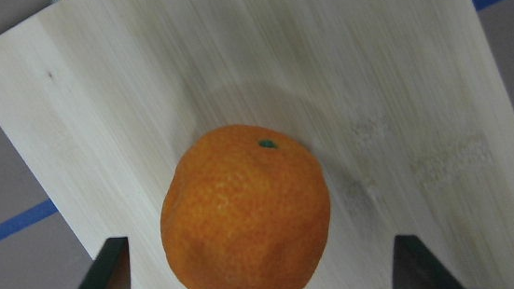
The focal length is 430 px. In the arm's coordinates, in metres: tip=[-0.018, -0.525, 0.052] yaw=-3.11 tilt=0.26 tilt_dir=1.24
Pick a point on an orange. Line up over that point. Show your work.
Orange: at (245, 218)
Spot straight below the gripper: (257, 246)
Error right in the picture ~ -0.004 m
Error up in the picture ~ 0.021 m
Picture right, in the arm's axes = (cos(yaw), sin(yaw)) = (cos(-3.11), sin(-3.11)) = (-1.000, -0.032)
Picture up, in the arm's axes = (-sin(yaw), cos(yaw)) = (0.032, -1.000)
Move = error right * picture right + error up * picture up = -0.004 * (-1.000, -0.032) + 0.021 * (0.032, -1.000) = (0.005, -0.021) m
New position = tip + move = (-0.018, -0.525) + (0.005, -0.021) = (-0.013, -0.546) m
Distance to move = sqrt(0.005**2 + (-0.021)**2) = 0.022 m
Lined up to begin with (within 0.02 m)? 0.022 >= 0.02, so no
